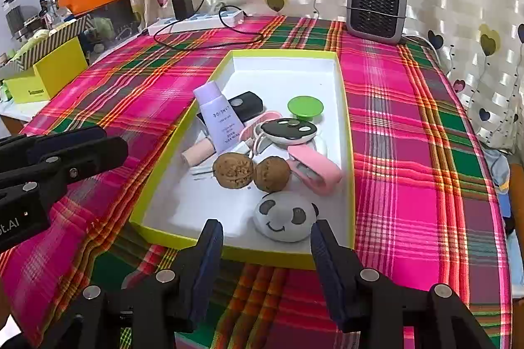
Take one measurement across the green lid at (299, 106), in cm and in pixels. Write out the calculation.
Actual size: about 3.3 cm
Opposite edges: (287, 103), (322, 112)
Apparent size = sqrt((322 - 287)^2 + (112 - 103)^2) = 36 px
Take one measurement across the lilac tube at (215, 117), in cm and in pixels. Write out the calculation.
Actual size: about 2.8 cm
Opposite edges: (203, 122), (233, 110)
Apparent size = sqrt((233 - 203)^2 + (122 - 110)^2) = 32 px
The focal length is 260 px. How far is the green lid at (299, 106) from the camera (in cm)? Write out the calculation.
Distance from the camera = focal length * actual size / apparent size = 260 * 3.3 / 36 = 23.8 cm
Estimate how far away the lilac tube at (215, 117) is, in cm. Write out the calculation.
Distance from the camera = focal length * actual size / apparent size = 260 * 2.8 / 32 = 22.8 cm
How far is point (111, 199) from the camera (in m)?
0.212
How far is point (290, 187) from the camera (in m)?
0.198
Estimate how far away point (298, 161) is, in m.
0.199
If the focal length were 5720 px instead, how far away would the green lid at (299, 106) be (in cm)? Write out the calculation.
Distance from the camera = focal length * actual size / apparent size = 5720 * 3.3 / 36 = 524.3 cm
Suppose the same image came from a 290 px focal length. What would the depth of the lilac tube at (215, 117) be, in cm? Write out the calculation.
Distance from the camera = focal length * actual size / apparent size = 290 * 2.8 / 32 = 25.4 cm
